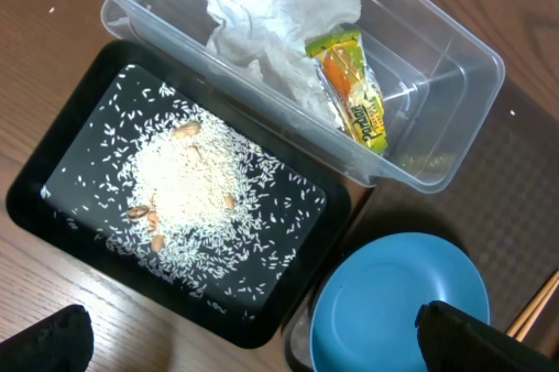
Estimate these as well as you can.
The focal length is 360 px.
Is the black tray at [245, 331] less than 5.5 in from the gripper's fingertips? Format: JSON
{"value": false}
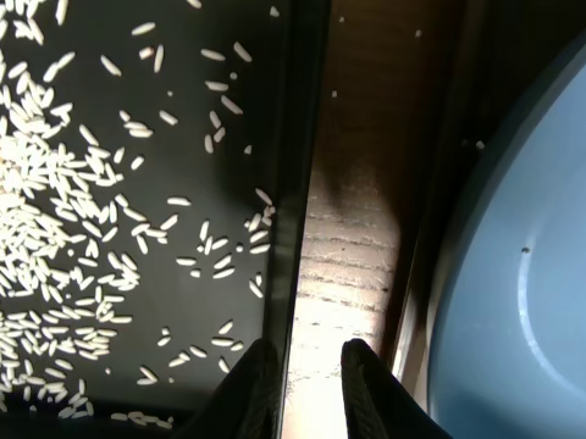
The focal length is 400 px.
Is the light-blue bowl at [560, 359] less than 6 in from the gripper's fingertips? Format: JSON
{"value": true}
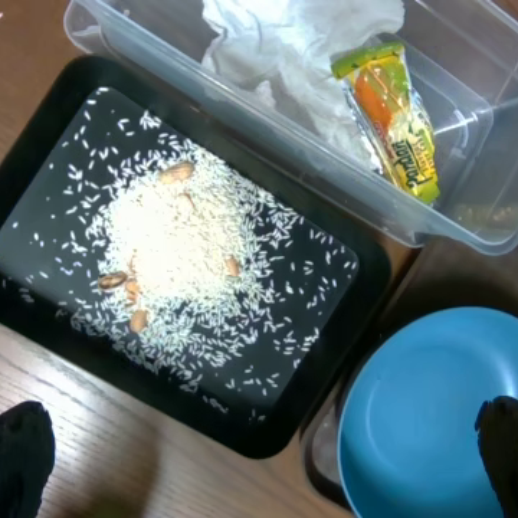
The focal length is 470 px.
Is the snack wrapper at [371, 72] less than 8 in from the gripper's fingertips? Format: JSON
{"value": false}
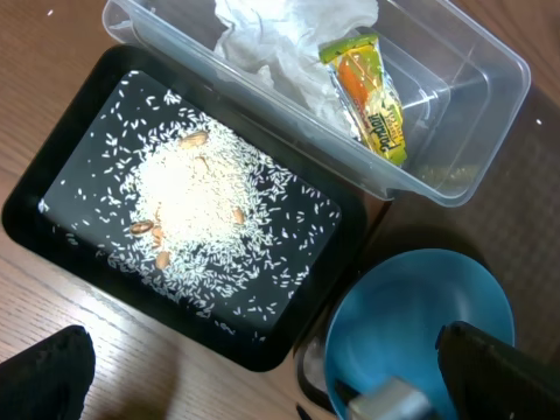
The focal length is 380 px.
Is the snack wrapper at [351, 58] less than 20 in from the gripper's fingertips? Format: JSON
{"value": true}
